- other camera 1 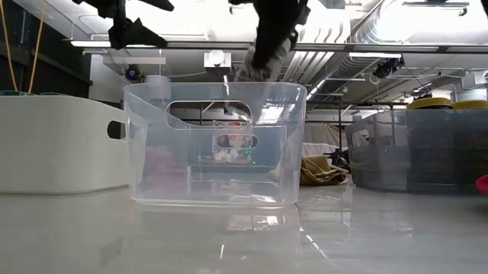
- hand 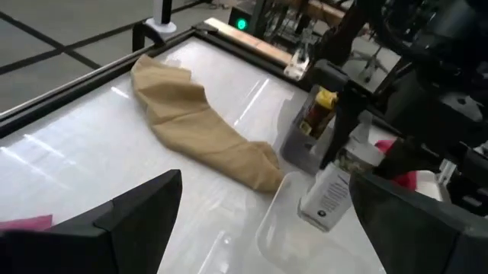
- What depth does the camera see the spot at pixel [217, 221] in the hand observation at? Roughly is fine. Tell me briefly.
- It's roughly 35 cm from the lens.
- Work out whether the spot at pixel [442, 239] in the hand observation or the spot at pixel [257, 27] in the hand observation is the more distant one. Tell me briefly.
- Looks like the spot at pixel [257, 27] in the hand observation.
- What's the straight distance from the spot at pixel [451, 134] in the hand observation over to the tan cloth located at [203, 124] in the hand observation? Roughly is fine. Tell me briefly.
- I'd say 37 cm.
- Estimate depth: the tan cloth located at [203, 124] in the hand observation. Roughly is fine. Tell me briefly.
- Somewhere near 47 cm.
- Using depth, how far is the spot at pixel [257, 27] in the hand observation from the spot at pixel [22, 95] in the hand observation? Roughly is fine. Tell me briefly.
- Roughly 173 cm.
